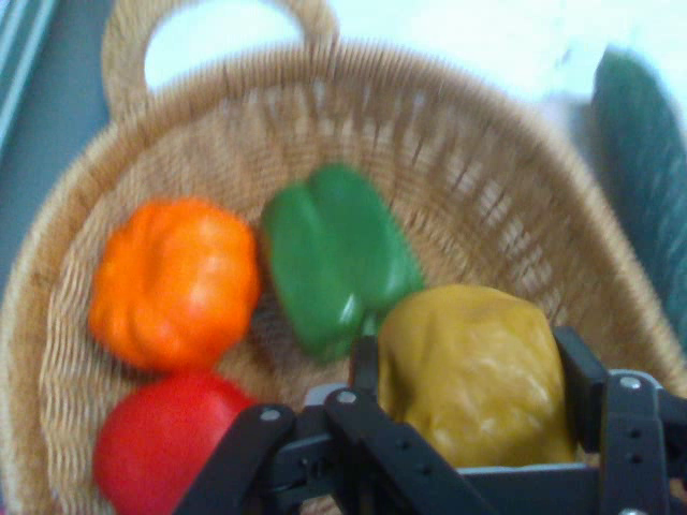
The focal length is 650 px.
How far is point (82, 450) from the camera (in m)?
0.29
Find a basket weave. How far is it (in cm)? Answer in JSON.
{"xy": [499, 208], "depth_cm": 31.9}
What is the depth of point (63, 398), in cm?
29.4
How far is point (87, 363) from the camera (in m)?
0.30
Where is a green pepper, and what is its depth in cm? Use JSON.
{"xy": [341, 263], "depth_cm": 27.5}
